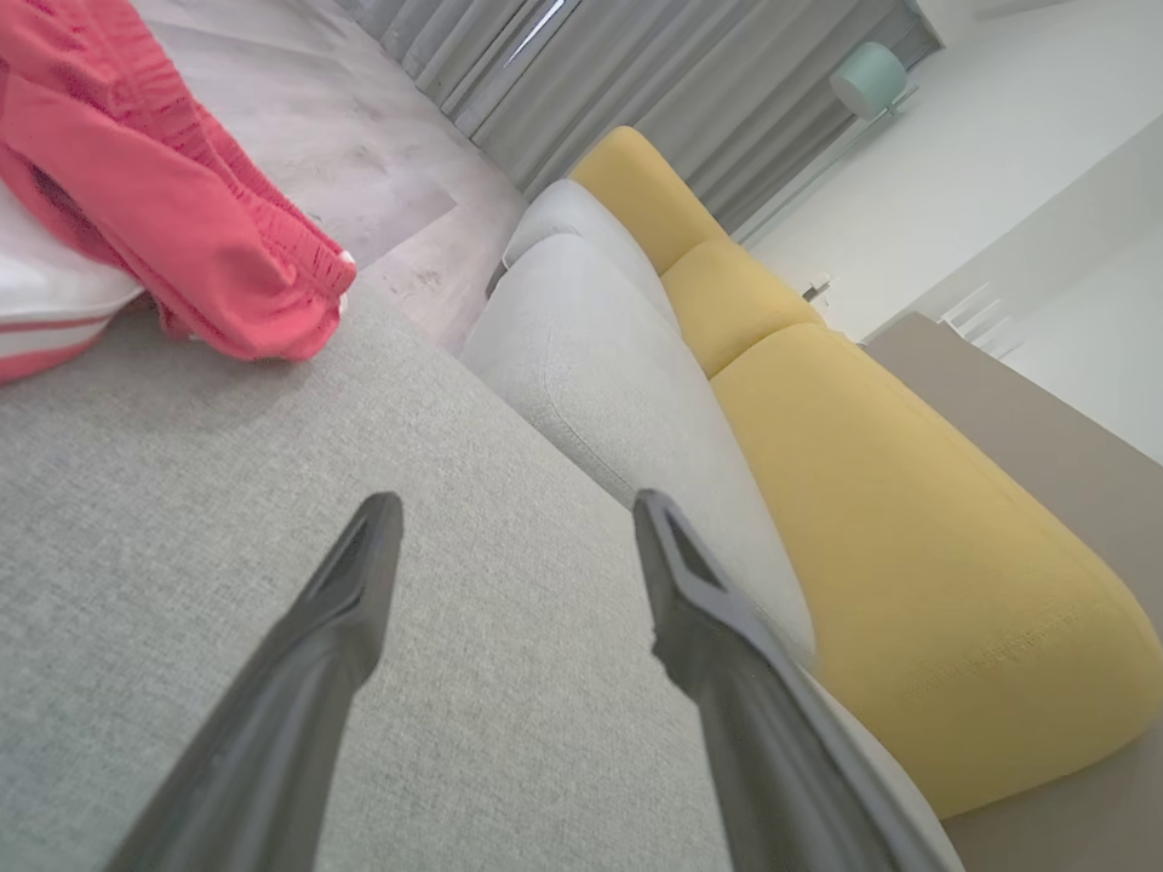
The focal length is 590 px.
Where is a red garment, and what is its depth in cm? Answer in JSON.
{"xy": [113, 155], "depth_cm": 16.2}
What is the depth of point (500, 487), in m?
0.334
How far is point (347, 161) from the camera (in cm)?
162.9
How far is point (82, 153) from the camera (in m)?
0.159
